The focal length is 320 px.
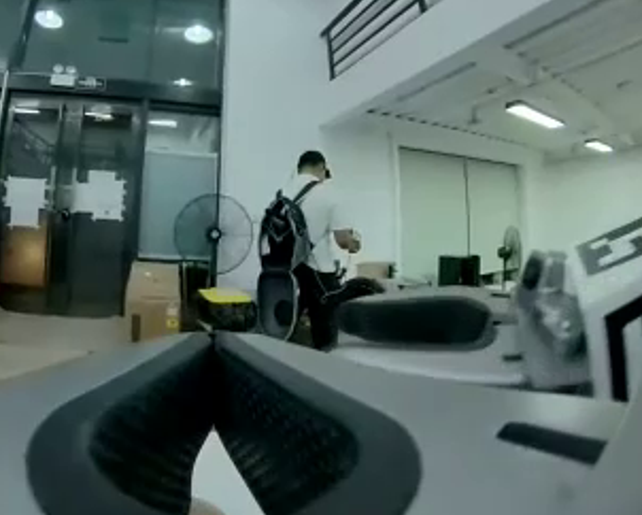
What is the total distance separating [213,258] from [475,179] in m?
5.197

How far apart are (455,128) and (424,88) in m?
2.387

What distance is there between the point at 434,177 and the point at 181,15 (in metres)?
4.908

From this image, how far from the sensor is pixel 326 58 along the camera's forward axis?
4.302 meters

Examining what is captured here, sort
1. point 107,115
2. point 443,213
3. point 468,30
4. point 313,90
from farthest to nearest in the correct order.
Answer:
1. point 443,213
2. point 313,90
3. point 107,115
4. point 468,30

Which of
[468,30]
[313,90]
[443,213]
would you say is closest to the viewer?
[468,30]

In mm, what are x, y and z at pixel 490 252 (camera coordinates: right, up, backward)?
(3373, 4, -6629)

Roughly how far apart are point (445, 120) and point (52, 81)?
591.8 cm

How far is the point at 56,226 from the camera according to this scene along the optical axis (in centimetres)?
297.1

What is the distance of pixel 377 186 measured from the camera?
16.112 ft

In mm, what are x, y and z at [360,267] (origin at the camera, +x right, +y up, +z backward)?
(547, -136, -4735)

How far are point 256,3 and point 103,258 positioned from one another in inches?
165.05

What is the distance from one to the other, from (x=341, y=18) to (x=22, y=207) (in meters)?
4.977

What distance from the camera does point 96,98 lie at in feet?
9.792

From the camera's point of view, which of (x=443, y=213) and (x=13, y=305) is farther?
(x=443, y=213)

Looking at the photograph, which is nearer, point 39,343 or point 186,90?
point 39,343

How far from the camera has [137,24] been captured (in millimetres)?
3155

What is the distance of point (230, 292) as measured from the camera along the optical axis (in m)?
3.266

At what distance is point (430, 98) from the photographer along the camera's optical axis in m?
4.056

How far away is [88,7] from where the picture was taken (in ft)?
9.000

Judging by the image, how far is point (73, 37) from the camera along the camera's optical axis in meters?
2.730

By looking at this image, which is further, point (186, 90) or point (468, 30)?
point (186, 90)

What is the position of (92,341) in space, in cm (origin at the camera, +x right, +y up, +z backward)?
(-219.0, -97.5, -273.9)
